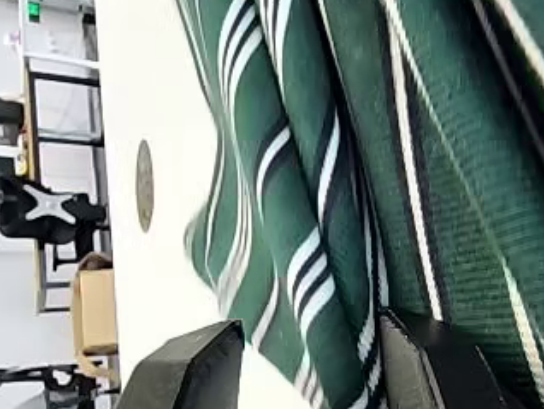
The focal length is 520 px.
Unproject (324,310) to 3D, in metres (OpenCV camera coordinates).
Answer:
(0.010, 0.021, 0.100)

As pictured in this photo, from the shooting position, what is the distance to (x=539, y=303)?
0.219 feet

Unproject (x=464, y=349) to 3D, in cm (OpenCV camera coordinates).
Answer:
(2.8, 2.1, 7.1)

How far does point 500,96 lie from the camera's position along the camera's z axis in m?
0.07

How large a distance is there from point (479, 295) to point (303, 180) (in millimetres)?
44

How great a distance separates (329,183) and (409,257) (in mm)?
22

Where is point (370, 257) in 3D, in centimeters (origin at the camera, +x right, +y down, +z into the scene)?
(1.9, 1.0, 10.1)

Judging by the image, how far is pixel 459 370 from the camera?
0.07 metres

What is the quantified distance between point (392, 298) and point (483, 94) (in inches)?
1.58

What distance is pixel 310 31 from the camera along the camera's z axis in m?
0.11

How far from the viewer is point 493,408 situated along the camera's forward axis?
0.06 metres

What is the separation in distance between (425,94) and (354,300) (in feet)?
0.13

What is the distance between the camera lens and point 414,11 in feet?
0.27

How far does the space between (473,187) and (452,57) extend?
0.02 meters

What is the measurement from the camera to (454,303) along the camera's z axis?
0.275 feet

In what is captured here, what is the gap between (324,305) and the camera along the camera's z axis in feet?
0.33

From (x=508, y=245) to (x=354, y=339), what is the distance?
0.04m

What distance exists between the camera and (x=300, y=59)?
0.11 m
